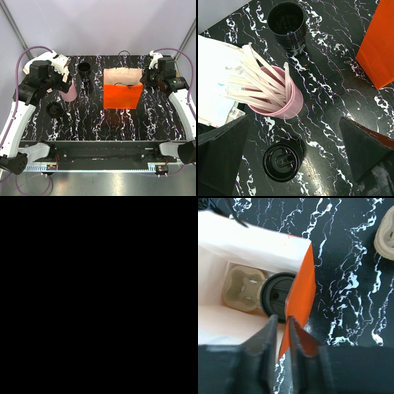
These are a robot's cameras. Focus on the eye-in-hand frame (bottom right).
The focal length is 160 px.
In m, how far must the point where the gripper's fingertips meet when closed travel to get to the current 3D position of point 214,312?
0.222

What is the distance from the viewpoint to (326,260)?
39.8 centimetres

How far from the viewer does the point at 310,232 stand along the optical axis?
40.7cm

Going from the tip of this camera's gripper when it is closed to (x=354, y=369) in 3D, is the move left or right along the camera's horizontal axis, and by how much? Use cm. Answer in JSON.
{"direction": "right", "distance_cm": 2.4}

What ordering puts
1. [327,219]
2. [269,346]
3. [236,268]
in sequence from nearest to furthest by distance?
1. [269,346]
2. [236,268]
3. [327,219]

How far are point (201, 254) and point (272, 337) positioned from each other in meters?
0.269

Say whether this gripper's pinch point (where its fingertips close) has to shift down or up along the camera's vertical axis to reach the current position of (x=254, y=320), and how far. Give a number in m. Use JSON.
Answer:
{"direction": "down", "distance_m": 0.032}

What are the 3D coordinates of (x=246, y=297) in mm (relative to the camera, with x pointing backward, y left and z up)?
(-412, 129, -5)

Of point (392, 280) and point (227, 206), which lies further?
point (227, 206)

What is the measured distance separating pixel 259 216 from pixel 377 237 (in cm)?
29.8

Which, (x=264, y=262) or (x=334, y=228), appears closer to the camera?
(x=264, y=262)

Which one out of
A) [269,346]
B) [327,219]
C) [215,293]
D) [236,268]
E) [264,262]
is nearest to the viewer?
[269,346]

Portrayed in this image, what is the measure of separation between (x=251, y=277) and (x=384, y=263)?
31.5 cm

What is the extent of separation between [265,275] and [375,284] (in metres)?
0.258

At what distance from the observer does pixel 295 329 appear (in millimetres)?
105

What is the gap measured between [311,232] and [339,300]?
0.602 ft

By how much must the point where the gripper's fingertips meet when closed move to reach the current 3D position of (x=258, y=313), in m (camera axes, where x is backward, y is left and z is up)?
(-0.244, 0.081, -0.023)

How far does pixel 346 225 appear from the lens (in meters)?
0.397

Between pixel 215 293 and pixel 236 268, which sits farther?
pixel 236 268

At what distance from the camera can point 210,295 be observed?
338 mm

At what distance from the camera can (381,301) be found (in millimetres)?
377

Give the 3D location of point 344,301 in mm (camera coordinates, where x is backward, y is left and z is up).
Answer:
(-388, -115, -13)

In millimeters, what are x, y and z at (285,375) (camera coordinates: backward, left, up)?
(-395, 26, -200)

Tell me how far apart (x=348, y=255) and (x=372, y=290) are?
0.321 feet

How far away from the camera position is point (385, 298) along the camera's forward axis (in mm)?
377

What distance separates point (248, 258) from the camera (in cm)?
30.0

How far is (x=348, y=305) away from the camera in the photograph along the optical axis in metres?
0.386
